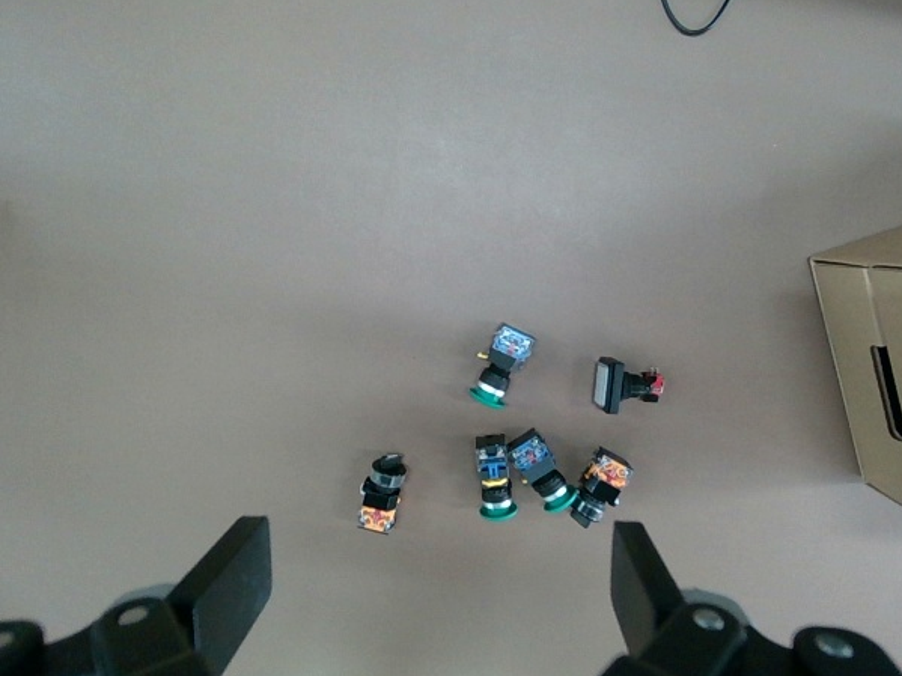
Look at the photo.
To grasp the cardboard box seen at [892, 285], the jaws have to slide right.
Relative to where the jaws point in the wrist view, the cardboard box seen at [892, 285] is 5.4 cm up.
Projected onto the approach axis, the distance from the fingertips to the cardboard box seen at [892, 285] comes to 28.9 cm.
